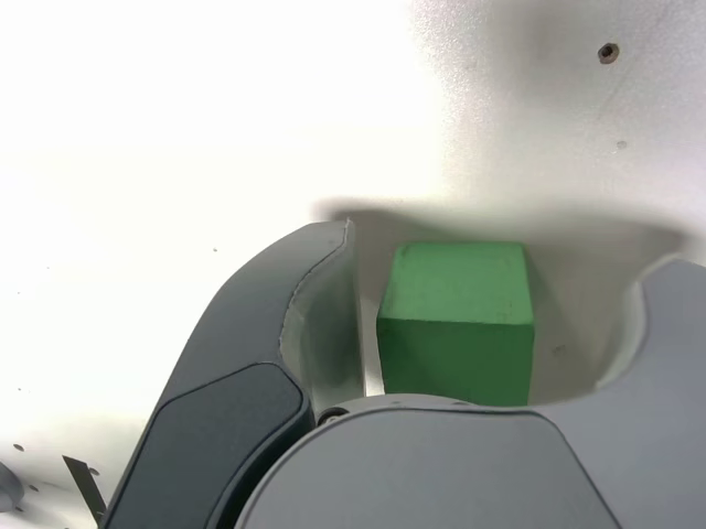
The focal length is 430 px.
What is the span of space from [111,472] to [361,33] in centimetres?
33.5

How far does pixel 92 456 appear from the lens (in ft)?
0.99

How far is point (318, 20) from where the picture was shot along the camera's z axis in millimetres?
114

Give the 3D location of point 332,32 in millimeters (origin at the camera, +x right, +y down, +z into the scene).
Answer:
(-5, -62, 114)

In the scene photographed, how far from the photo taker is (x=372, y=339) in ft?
0.56

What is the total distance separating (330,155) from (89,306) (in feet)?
0.49

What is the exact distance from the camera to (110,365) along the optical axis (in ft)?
0.76

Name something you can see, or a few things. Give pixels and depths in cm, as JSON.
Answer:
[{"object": "green cube", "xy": [458, 320], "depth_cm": 10.7}]

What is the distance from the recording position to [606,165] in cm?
11.6

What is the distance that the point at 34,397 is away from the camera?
27.3 cm

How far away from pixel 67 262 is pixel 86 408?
119 millimetres

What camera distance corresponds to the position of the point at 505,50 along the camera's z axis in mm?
107

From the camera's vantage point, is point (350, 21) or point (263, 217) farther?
point (263, 217)

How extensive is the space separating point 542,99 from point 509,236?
0.135ft

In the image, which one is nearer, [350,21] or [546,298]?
[350,21]

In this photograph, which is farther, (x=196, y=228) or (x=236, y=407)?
(x=196, y=228)

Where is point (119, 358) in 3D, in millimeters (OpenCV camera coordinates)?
(-121, 49, 225)

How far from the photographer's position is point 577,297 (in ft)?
0.46
